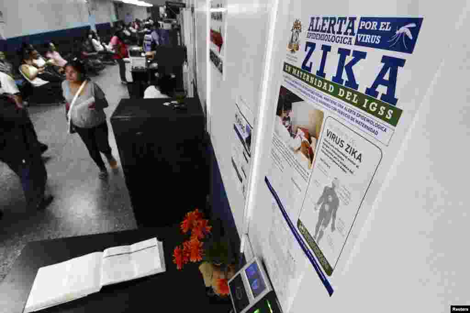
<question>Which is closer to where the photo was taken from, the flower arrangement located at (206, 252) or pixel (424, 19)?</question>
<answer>Pixel (424, 19)</answer>
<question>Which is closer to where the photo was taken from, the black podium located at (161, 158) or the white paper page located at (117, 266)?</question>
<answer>The white paper page</answer>
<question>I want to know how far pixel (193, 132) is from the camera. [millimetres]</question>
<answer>1798 mm</answer>
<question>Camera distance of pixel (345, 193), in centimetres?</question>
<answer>49.9 cm</answer>
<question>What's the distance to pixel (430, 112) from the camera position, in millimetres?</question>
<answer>390 mm</answer>
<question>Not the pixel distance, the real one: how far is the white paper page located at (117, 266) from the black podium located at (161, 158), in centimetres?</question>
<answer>81.4 cm</answer>
